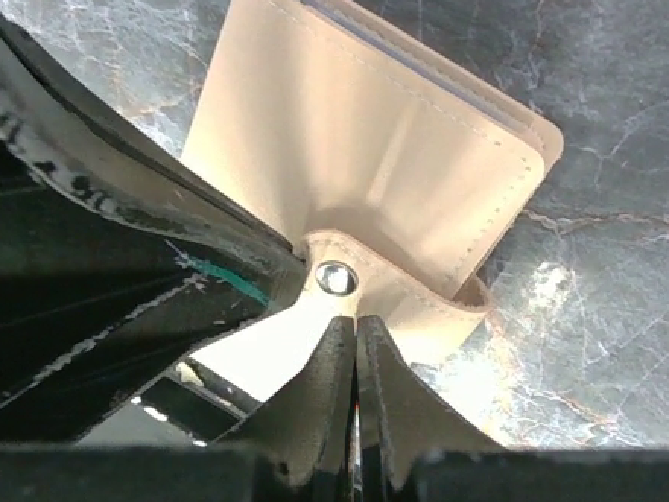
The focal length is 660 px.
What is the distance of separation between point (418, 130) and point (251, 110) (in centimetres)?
4.0

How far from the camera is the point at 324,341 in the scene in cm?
12.5

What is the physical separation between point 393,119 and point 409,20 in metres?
0.025

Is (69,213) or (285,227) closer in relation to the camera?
(69,213)

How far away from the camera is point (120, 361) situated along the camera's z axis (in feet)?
0.399

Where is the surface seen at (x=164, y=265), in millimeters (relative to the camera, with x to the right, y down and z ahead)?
(-29, 2, 112)

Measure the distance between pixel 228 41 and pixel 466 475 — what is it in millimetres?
129

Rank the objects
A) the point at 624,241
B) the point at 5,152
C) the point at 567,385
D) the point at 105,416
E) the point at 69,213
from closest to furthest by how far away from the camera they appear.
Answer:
the point at 5,152 < the point at 69,213 < the point at 105,416 < the point at 624,241 < the point at 567,385

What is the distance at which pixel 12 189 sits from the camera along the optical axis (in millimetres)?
75

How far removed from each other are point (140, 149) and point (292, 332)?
0.075m

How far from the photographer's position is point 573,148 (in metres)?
0.138

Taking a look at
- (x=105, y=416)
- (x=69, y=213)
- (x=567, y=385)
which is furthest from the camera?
(x=567, y=385)

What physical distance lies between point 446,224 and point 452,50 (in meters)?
0.037

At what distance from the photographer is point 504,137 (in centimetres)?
12.6

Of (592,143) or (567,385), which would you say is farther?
(567,385)

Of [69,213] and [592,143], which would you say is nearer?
[69,213]

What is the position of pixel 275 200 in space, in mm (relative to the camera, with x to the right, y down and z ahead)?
(-13, -12, 152)

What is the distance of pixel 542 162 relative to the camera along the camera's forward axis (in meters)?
0.125

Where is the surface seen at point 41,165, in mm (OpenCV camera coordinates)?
(-30, -9, 70)

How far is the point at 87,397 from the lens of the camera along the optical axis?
4.61 inches

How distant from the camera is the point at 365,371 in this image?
0.352 feet

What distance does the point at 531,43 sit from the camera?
132mm

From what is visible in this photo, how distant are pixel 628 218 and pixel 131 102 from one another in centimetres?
13.1
